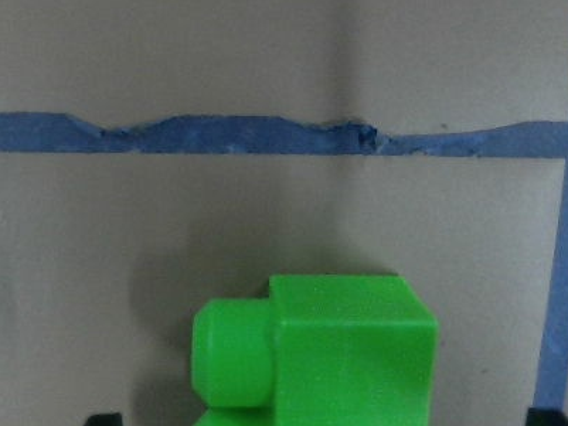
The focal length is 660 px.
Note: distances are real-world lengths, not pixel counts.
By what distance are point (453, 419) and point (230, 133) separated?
0.358ft

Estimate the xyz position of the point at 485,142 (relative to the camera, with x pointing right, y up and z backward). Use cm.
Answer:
(5.4, 1.9, -17.9)

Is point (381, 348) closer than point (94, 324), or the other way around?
point (381, 348)

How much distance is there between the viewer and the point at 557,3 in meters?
0.17

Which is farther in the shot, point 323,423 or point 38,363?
point 38,363

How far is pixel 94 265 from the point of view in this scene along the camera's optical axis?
0.17 m

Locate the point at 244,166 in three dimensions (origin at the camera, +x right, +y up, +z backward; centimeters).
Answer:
(-1.0, 1.2, -17.3)

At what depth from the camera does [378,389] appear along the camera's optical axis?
0.16m

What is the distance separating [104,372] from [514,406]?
122 mm

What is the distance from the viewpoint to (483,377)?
7.79 inches

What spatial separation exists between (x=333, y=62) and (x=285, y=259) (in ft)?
0.18

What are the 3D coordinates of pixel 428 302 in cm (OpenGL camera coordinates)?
(4.1, -2.5, -18.9)

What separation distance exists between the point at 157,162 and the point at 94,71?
0.03 m

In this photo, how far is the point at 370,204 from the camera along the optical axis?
0.590 feet

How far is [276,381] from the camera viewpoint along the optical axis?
154 millimetres

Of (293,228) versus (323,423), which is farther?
(293,228)

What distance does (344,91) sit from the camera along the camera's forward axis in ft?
0.56

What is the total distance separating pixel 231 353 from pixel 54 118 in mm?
73

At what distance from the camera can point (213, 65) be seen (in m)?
0.17

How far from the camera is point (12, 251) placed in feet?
0.56
